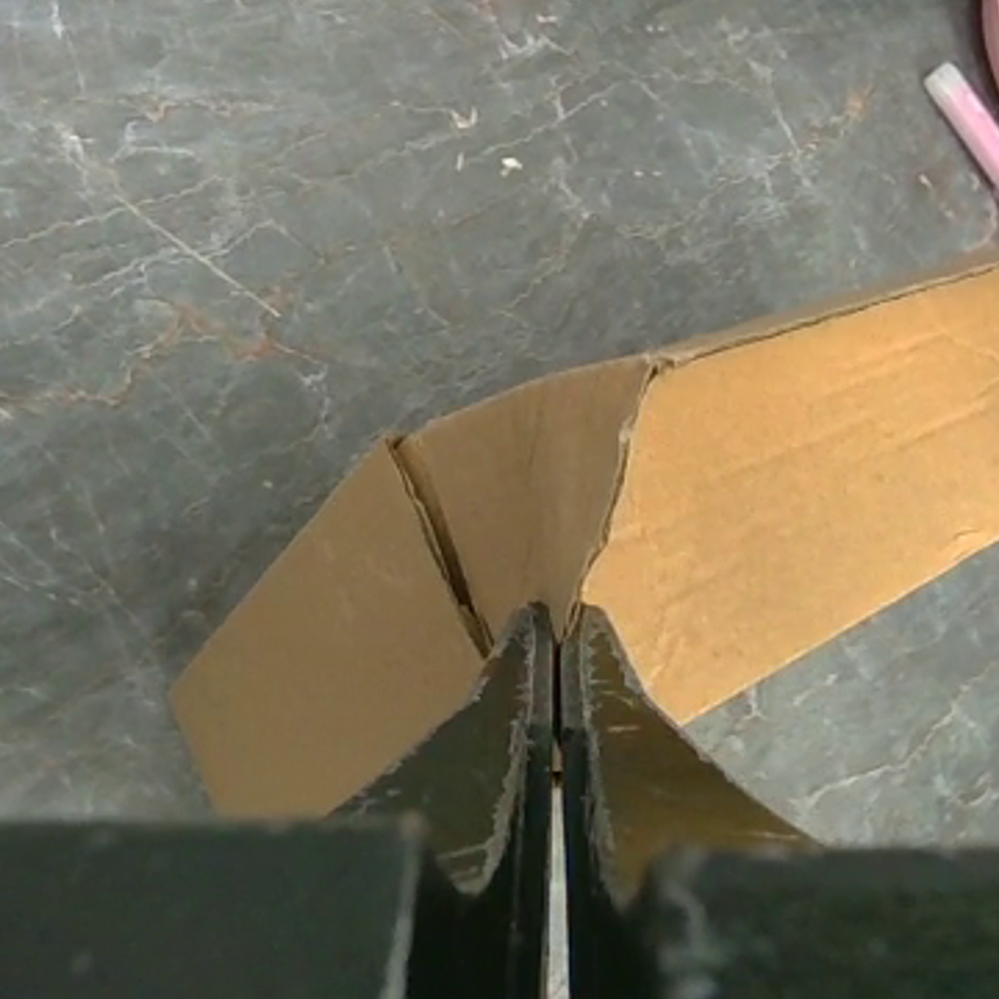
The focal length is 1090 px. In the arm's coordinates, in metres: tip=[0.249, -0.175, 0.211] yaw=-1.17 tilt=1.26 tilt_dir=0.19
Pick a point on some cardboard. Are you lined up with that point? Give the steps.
Cardboard: pixel (739, 492)
Where the gripper would land if it went straight down: (357, 698)
Error right in the image ≈ 0.048 m
Error up in the image ≈ 0.034 m
Image right, in the arm's axes = (cos(yaw), sin(yaw)) = (cos(-1.17), sin(-1.17)) = (0.390, -0.921)
Image up, in the arm's axes = (-sin(yaw), cos(yaw)) = (0.921, 0.390)
Move = error right * image right + error up * image up = 0.048 * (0.390, -0.921) + 0.034 * (0.921, 0.390) = (0.050, -0.031) m
Goal = tip + move = (0.249, -0.175) + (0.050, -0.031) = (0.299, -0.206) m
Length of the move = sqrt(0.050^2 + (-0.031)^2) = 0.059 m
Lined up (within 0.02 m)? 0.059 >= 0.02, so no
